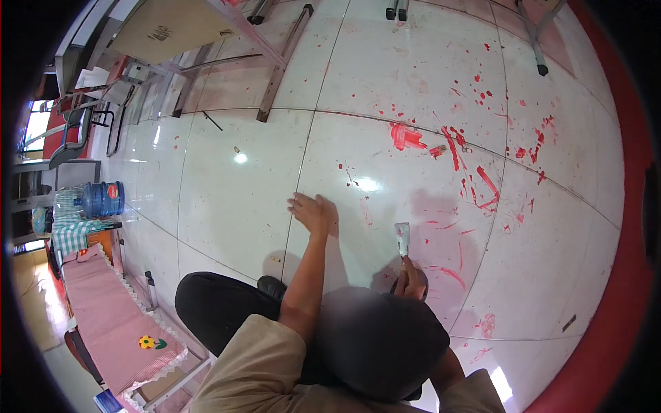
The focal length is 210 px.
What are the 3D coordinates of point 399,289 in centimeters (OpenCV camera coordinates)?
(16.1, 18.9, 50.2)

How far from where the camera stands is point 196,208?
769 millimetres

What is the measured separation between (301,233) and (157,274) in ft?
3.68

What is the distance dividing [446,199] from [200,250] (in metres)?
0.96

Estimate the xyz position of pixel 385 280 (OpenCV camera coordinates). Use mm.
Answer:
(144, 191, 594)

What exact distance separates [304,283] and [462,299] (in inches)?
19.45

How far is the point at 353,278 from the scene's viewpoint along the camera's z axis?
618 mm

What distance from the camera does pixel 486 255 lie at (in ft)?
1.70

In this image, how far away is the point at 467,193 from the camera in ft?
1.69

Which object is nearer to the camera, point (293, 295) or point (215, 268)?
point (293, 295)

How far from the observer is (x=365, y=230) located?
1.961 ft

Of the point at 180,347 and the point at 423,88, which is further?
the point at 180,347

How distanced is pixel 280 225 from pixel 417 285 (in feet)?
1.47

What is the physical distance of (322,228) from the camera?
51.3cm

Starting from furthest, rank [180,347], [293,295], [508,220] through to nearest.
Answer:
[180,347] > [508,220] > [293,295]

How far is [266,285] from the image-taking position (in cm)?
69.0

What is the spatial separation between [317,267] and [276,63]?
669mm

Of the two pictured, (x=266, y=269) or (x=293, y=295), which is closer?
(x=293, y=295)

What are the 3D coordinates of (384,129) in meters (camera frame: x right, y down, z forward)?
(0.136, -0.245, 0.556)

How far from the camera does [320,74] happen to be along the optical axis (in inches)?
22.83

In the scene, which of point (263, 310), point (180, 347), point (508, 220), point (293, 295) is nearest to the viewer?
point (263, 310)

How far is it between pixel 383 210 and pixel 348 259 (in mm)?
176

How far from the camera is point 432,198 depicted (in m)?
0.54
